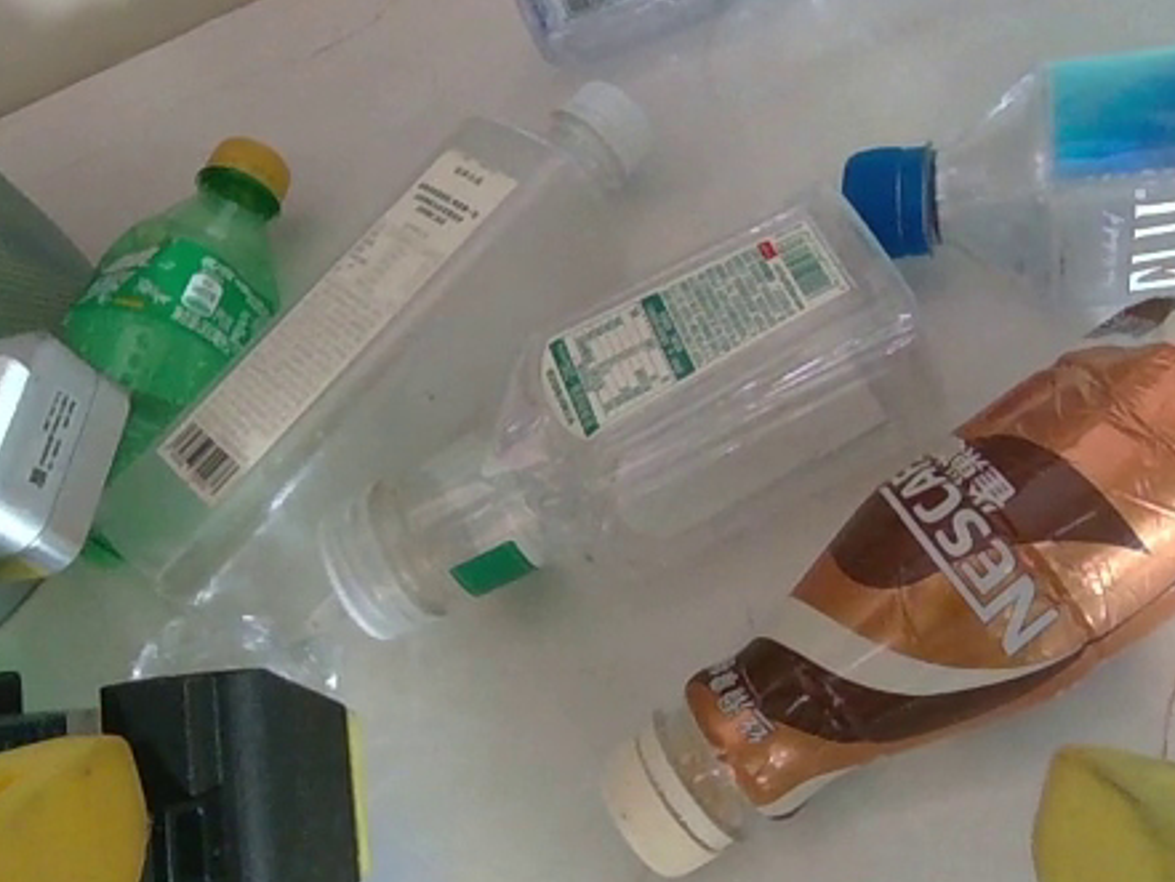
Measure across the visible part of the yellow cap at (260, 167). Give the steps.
True size ≈ 2.8 cm
Edge pixels: (217, 146), (289, 181)
Size in the image = √((289 - 217)² + (181 - 146)²) = 80 px
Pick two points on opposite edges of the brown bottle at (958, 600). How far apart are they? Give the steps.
True size ≈ 5.2 cm
Edge pixels: (878, 488), (1032, 703)
Size in the image = √((1032 - 878)² + (703 - 488)²) = 264 px
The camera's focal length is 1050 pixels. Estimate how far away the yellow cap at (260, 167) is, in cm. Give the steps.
Distance = focal length · true size / size in the image = 1050 · 2.8 / 80 = 36.8 cm
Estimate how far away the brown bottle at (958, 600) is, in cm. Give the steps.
Distance = focal length · true size / size in the image = 1050 · 5.2 / 264 = 20.7 cm
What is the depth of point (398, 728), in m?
0.290
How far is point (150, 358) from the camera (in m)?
0.333
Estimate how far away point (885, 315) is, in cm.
23.6
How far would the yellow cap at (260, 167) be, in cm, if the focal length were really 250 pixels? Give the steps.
Distance = focal length · true size / size in the image = 250 · 2.8 / 80 = 8.8 cm
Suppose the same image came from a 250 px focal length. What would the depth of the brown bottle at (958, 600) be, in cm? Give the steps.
Distance = focal length · true size / size in the image = 250 · 5.2 / 264 = 4.9 cm
